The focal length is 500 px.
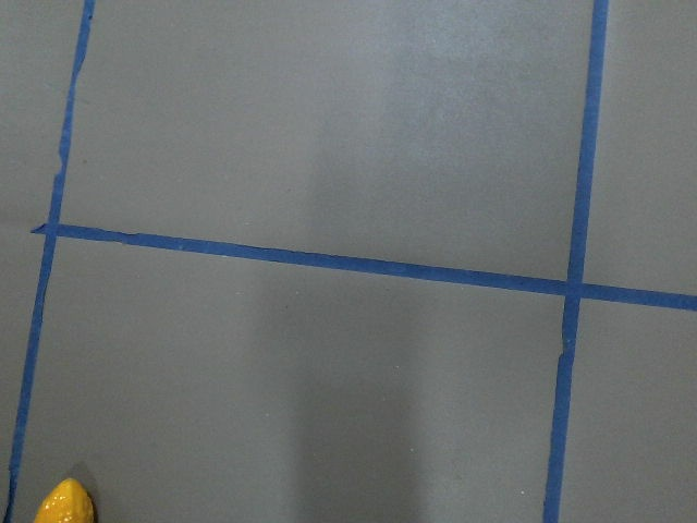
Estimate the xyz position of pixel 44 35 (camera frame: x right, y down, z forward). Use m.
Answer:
(-0.256, -0.188, 0.419)

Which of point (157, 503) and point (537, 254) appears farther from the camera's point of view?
point (157, 503)

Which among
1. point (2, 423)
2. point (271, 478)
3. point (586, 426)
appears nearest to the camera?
point (586, 426)

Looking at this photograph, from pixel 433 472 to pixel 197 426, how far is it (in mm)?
176

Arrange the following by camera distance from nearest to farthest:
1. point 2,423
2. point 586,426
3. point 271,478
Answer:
point 586,426 < point 271,478 < point 2,423

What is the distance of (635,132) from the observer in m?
0.344

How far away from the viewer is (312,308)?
1.212ft

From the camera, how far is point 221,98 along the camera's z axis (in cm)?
39.1

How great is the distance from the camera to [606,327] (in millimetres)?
339

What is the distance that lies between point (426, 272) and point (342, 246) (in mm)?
64

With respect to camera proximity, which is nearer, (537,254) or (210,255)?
(537,254)

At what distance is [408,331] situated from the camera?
358mm

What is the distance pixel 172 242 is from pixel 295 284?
0.339 feet

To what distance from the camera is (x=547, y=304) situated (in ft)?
1.132

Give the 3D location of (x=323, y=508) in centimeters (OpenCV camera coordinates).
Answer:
(-1.8, 17.7, 35.8)

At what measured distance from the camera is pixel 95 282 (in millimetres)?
397

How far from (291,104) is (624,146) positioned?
0.784 feet

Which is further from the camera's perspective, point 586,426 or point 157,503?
point 157,503

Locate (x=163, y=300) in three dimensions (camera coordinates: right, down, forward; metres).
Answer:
(-0.143, 0.031, 0.387)

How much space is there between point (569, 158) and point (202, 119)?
273 mm

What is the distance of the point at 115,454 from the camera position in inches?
15.12

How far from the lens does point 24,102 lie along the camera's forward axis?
0.417 m

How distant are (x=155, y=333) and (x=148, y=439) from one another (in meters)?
0.080
